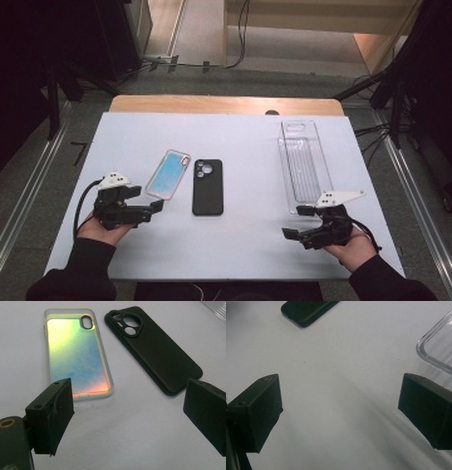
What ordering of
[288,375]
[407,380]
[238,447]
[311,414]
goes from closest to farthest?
1. [238,447]
2. [407,380]
3. [311,414]
4. [288,375]

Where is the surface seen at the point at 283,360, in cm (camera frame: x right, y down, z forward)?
(-7.7, -3.5, 20.8)

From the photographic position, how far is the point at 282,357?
211 millimetres

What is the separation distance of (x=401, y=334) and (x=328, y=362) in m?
0.091

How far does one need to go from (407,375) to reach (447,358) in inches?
3.53

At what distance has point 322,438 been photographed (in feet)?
0.474

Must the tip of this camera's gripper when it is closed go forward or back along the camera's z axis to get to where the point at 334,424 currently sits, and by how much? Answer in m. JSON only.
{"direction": "forward", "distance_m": 0.036}

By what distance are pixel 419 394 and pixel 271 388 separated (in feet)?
0.265

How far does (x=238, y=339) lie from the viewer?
0.851ft

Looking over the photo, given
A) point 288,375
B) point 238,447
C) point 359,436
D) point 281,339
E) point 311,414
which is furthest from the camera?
point 281,339

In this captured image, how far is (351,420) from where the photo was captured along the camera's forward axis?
0.147 meters

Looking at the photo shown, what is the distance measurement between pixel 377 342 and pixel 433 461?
5.05 inches

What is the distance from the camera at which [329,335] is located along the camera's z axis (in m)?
0.210

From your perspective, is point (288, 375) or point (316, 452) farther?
point (288, 375)

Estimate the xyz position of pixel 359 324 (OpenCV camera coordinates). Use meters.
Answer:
(0.027, -0.082, 0.206)

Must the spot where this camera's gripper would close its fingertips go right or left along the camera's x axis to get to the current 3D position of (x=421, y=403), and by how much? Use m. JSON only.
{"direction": "right", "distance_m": 0.042}

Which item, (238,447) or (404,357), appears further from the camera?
(404,357)

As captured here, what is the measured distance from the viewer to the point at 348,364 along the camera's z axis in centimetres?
17.9

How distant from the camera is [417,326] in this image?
183 millimetres

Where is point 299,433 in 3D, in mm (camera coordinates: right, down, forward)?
(-39, 49, 152)

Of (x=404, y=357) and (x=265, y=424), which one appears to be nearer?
(x=265, y=424)

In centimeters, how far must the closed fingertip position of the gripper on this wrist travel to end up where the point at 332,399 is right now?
5.1

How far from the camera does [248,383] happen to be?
202 millimetres

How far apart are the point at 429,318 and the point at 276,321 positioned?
22.7cm

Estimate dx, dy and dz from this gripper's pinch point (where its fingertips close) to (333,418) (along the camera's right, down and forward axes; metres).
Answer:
(-0.008, 0.027, 0.039)

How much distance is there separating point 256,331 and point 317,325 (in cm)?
11.8

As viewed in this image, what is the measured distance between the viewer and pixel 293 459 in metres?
0.141
